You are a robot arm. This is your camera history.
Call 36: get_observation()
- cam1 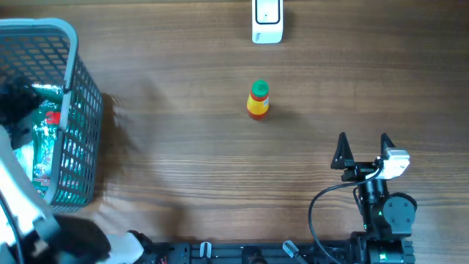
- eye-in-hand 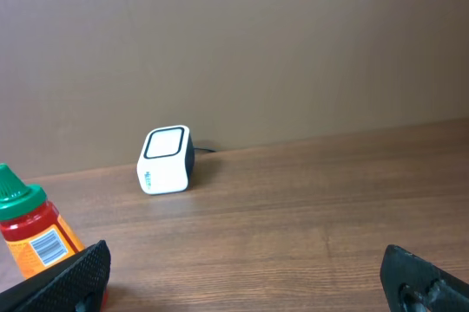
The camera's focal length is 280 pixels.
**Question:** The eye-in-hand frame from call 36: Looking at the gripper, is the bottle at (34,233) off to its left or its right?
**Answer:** Left.

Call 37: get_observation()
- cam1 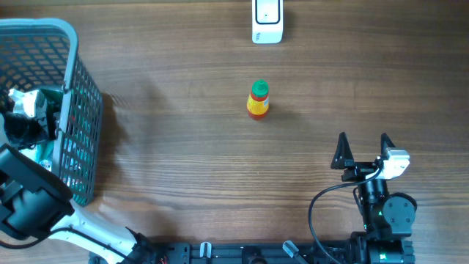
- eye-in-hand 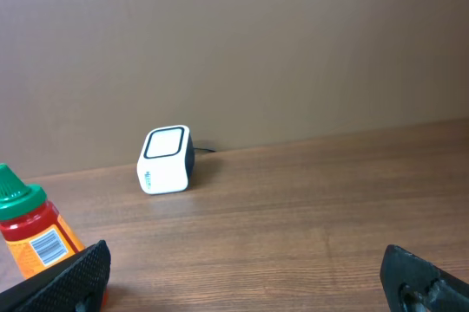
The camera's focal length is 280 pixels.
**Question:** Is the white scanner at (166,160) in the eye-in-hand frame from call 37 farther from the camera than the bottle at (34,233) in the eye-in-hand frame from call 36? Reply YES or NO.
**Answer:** YES.

